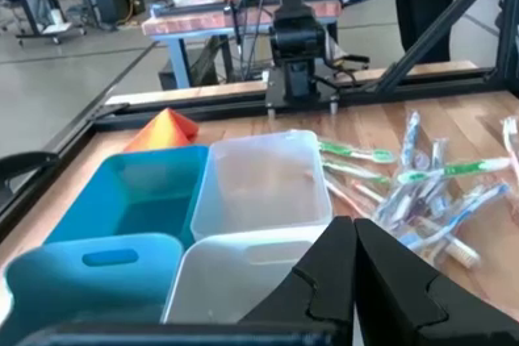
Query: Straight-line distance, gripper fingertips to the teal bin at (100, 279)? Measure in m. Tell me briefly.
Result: Estimated at 0.328m.
